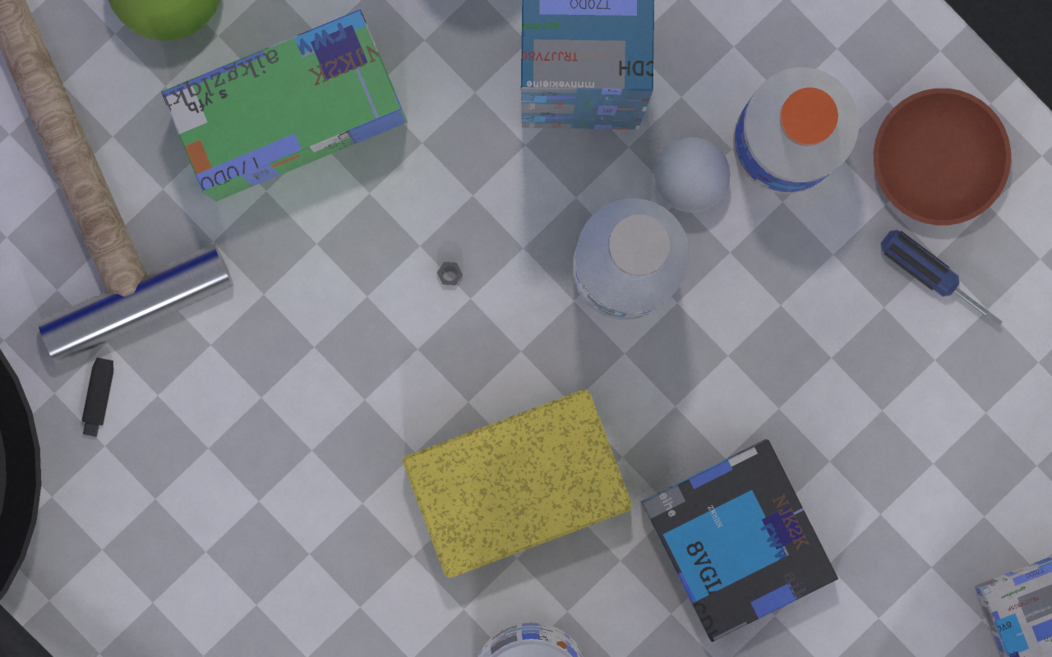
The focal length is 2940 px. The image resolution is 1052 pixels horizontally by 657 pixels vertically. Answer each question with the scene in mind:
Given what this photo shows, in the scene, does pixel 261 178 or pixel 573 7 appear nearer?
pixel 573 7

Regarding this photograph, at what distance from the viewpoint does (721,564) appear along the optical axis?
1658 millimetres

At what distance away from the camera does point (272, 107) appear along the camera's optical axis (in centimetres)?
162.4

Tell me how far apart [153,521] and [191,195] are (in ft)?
0.618

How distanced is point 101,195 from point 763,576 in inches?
17.06

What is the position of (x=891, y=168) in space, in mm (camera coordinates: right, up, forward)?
(210, 92, 1687)

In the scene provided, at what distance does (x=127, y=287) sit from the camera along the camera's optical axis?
1667mm

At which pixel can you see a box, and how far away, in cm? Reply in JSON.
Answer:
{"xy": [284, 107], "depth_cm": 162.4}

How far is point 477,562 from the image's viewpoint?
1650 mm

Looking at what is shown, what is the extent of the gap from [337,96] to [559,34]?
7.11 inches

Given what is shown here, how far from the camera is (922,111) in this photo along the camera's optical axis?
168.8 cm

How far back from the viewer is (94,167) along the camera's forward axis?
1.675 m

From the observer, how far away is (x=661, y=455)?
168.9cm

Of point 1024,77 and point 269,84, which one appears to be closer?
point 269,84

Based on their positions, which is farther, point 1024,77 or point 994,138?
point 1024,77

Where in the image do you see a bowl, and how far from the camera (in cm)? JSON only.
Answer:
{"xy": [942, 156], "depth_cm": 169.0}

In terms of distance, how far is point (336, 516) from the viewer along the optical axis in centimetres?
168.8

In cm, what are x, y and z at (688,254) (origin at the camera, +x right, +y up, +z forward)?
(8.6, 3.9, 155.2)

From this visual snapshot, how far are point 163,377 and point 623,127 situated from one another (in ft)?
0.986
